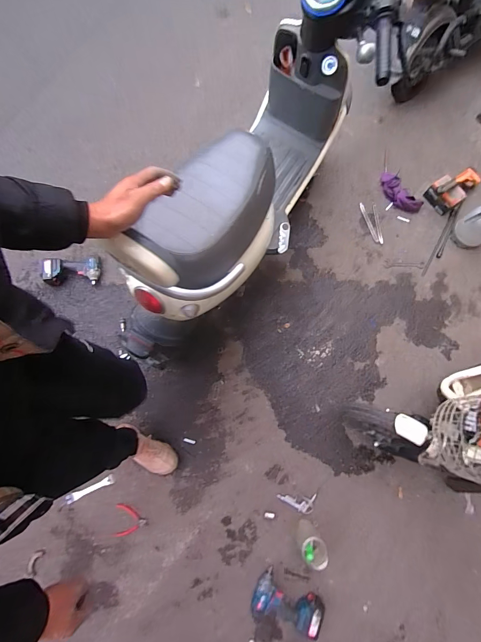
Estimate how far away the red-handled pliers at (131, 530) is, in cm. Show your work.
Edge pixels: (123, 503), (123, 537)
Physical size across the view ≈ 13.7 cm
Size in the image = 537 − 503 = 34 px
Focal length ≈ 320 px
Depth = focal length × physical size ÷ size in the image = 320 × 13.7 ÷ 34 = 128.9 cm
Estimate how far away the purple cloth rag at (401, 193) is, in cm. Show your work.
Edge pixels: (382, 174), (417, 212)
Physical size across the view ≈ 27.1 cm
Size in the image = √((417 − 382)² + (212 − 174)²) = 52 px
Depth = focal length × physical size ÷ size in the image = 320 × 27.1 ÷ 52 = 166.8 cm
